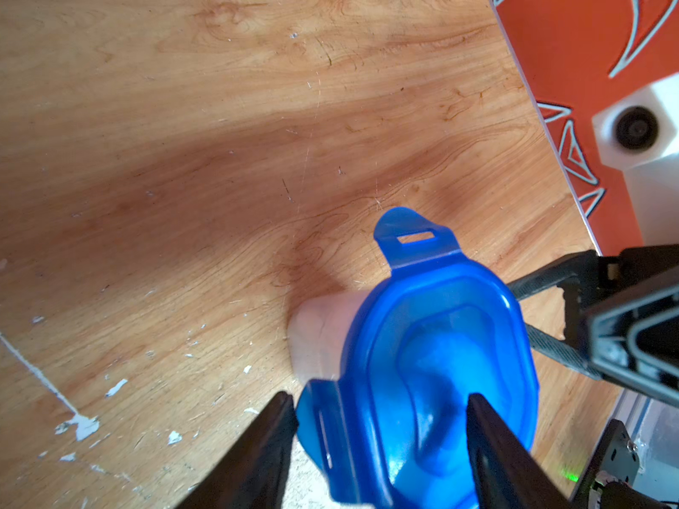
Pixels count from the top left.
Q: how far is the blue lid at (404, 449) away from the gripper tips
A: about 1.4 centimeters
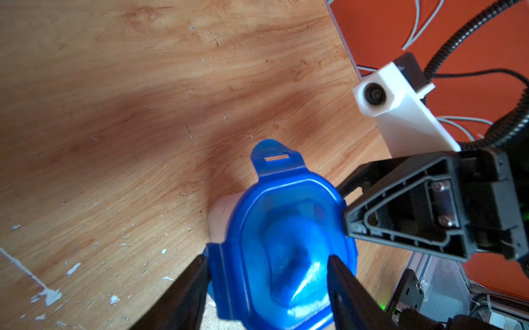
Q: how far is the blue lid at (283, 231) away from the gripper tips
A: about 1.9 centimeters
